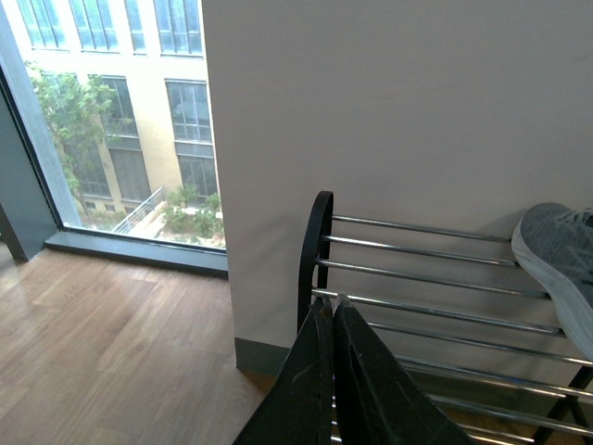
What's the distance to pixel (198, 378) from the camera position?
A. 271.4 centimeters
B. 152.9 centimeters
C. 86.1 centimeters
C
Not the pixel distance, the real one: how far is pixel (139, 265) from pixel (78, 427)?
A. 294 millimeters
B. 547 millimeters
B
